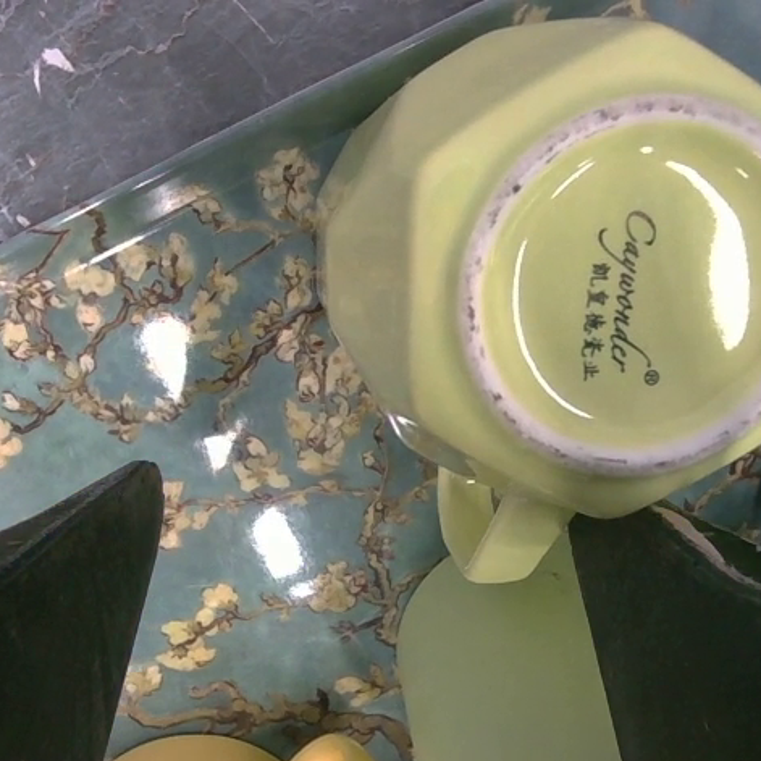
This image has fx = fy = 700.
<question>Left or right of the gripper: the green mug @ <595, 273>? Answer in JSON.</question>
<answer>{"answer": "right"}</answer>
